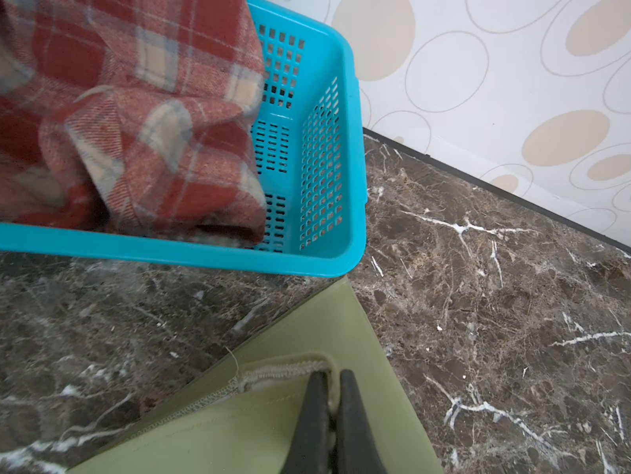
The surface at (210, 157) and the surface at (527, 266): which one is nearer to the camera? surface at (210, 157)
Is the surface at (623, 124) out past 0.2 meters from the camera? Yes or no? Yes
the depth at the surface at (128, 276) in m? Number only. 0.247
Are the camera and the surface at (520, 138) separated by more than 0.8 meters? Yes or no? No
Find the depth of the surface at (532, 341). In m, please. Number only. 0.354
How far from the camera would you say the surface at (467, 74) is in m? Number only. 0.343
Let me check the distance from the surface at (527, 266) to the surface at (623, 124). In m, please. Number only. 0.223
